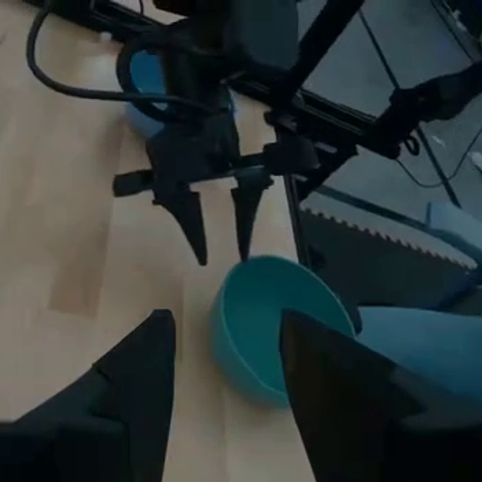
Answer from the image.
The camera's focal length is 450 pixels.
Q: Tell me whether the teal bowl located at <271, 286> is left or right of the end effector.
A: right
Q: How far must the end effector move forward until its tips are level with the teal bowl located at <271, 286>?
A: 0.319 m
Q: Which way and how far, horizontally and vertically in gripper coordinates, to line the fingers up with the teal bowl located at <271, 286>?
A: right: 0.072 m, down: 0.133 m
